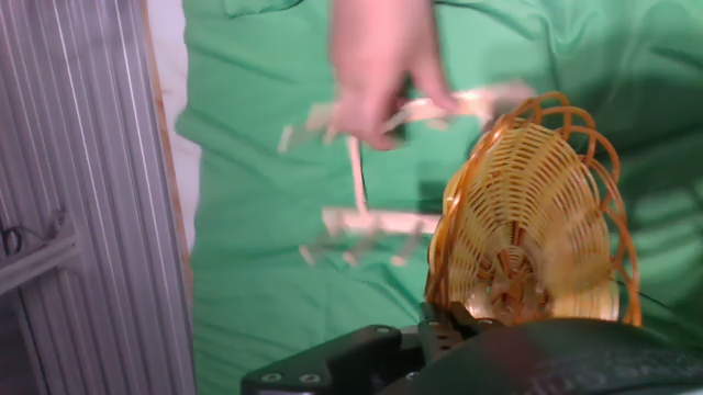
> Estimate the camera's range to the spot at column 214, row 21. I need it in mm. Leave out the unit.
509
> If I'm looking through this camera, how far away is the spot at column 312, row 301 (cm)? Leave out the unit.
58.8
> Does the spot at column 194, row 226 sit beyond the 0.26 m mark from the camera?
yep
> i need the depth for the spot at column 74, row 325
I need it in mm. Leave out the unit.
758
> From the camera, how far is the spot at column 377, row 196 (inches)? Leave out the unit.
20.3
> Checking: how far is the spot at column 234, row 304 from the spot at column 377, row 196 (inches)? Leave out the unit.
9.9
